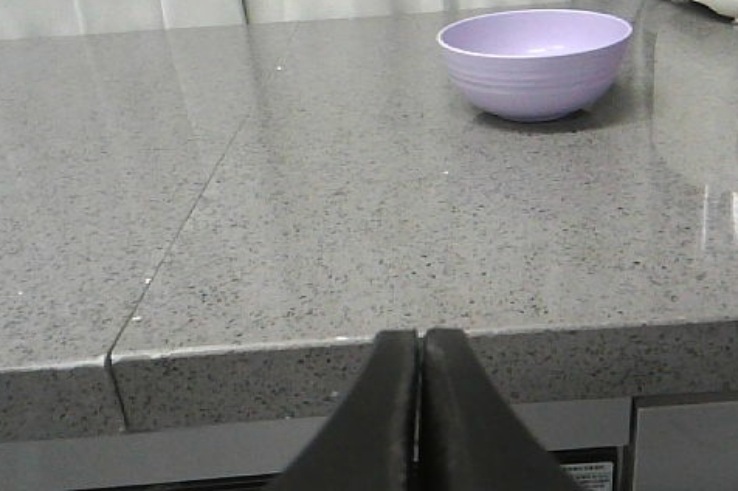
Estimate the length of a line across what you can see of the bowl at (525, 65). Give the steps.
Actual span: about 11.3 cm
Endpoints: (447, 65), (619, 65)
Apparent span = 619 - 447 = 172 px
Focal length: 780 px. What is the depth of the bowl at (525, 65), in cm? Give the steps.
Depth = focal length * actual span / apparent span = 780 * 11.3 / 172 = 51.2 cm
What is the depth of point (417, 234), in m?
0.41
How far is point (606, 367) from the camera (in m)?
0.34
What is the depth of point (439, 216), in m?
0.43
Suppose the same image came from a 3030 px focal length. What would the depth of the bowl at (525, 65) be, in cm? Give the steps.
Depth = focal length * actual span / apparent span = 3030 * 11.3 / 172 = 199.1 cm
